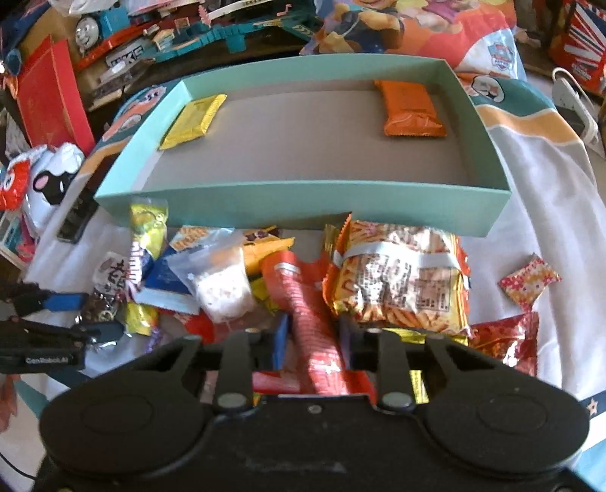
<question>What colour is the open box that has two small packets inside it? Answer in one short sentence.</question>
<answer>The box is light teal green.</answer>
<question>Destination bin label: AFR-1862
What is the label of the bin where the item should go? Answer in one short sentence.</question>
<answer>The item should go in the bin labelled AFR-1862.</answer>
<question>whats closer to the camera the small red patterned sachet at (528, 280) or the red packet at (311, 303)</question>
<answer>red packet</answer>
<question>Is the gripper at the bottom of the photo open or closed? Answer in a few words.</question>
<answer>It is open.</answer>
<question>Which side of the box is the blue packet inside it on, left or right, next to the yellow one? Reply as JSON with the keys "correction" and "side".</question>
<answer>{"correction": "The packet in the box with the yellow one is orange, not blue.", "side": "right"}</answer>
